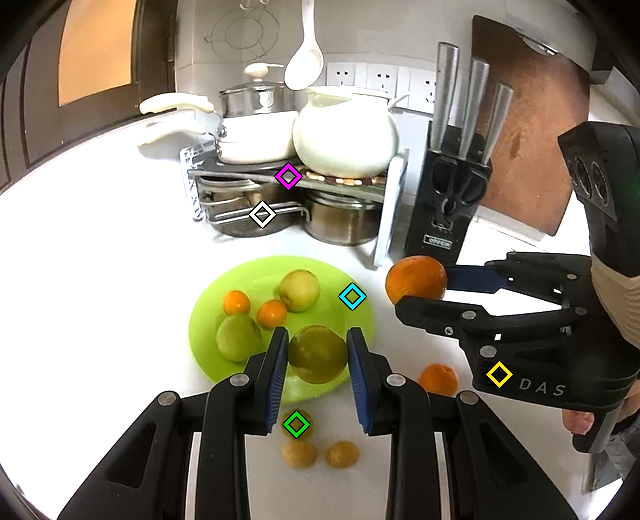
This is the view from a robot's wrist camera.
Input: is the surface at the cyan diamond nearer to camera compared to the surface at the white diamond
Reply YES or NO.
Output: YES
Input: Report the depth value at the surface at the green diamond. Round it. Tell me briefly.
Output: About 0.18 m.
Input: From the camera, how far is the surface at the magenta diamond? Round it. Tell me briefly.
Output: Estimated at 0.34 m.
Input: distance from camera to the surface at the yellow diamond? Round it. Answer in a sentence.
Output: The surface at the yellow diamond sits about 0.06 m away.
